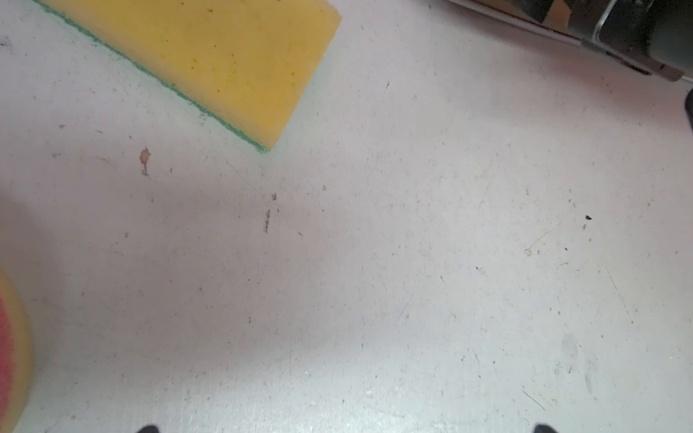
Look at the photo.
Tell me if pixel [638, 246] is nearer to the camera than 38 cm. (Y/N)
Y
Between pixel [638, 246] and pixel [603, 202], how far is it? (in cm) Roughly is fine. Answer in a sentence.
Pixel [638, 246] lies at a distance from pixel [603, 202] of about 4 cm.
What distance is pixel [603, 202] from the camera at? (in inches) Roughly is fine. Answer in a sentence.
The distance between the lens and pixel [603, 202] is 11 in.
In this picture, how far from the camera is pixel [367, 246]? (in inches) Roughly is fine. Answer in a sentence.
Relative to the camera, pixel [367, 246] sits at a depth of 8 in.
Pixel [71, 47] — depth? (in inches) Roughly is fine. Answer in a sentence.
Pixel [71, 47] is at a depth of 6 in.
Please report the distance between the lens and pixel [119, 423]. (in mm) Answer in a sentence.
Seen from the camera, pixel [119, 423] lies at a depth of 148 mm.
